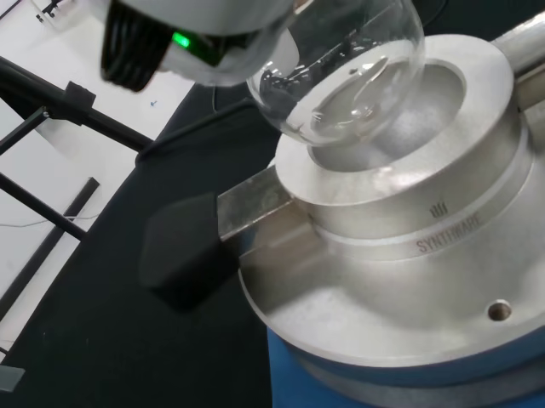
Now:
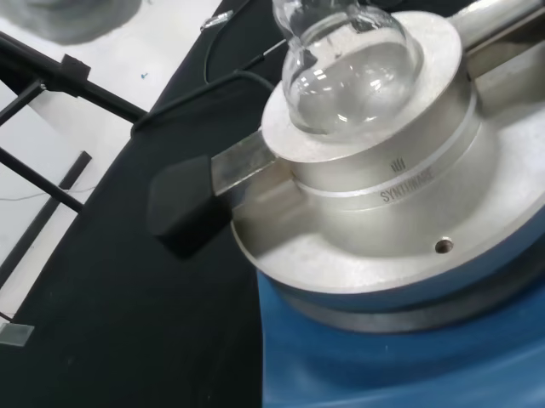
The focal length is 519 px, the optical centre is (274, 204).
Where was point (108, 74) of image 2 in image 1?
[116, 101]
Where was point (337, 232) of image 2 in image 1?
[364, 287]
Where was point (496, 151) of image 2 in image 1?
out of view
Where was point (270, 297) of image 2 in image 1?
[282, 356]
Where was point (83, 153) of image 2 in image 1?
[91, 179]
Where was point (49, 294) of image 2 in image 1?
[42, 334]
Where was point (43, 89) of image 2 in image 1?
[46, 117]
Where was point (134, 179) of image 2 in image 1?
[137, 211]
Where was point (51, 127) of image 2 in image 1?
[59, 153]
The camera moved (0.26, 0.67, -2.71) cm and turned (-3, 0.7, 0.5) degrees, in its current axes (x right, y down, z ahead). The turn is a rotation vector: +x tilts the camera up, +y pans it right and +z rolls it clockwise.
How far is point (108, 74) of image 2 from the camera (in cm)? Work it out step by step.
Same point in image 1: (116, 101)
Lens distortion: small
Corrected for the turn = (116, 101) rotated by (3, -0.7, -0.5) degrees = (106, 73)
Disparity in x = 106 - 108 = -2 px, too small to triangulate
Estimated depth: about 306.8 cm
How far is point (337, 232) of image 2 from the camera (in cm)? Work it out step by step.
Same point in image 1: (364, 287)
Lens distortion: small
Corrected for the turn = (364, 287) rotated by (3, -0.7, -0.5) degrees = (357, 258)
Disparity in y = 258 - 232 = 26 px
Pixels from centre = 258 - 204 = 54 px
Depth = (focal length * move down - pixels from centre * move ahead) / disparity = (519 * 0.67 - 54 * (-2.71)) / 26 = (347.73 - (-146.34)) / 26 = 494.07 / 26 = 19.0 cm
